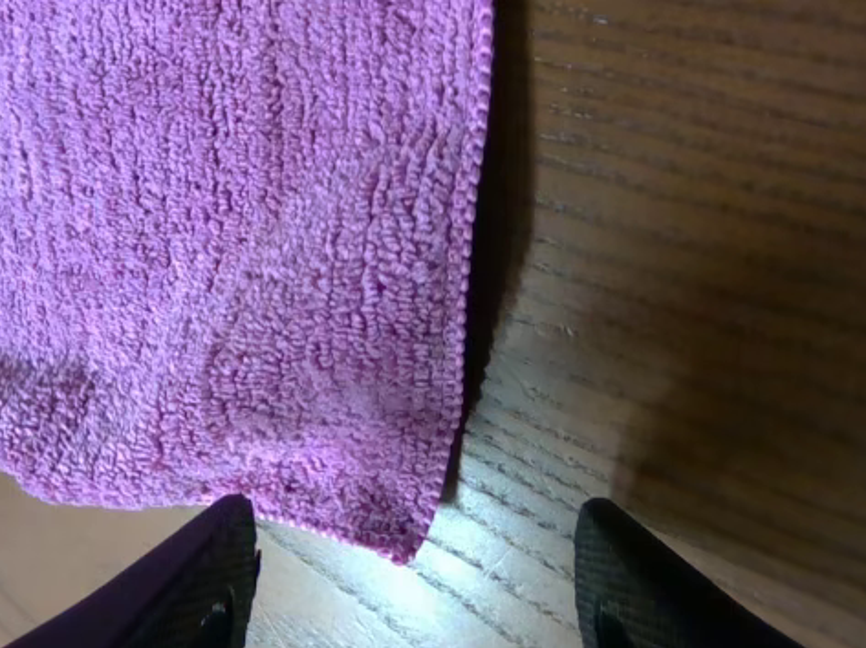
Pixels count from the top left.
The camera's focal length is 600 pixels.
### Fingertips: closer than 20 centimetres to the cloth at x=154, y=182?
yes

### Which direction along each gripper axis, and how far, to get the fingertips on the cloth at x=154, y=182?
5.5 centimetres left / 4.7 centimetres up / 5.6 centimetres forward

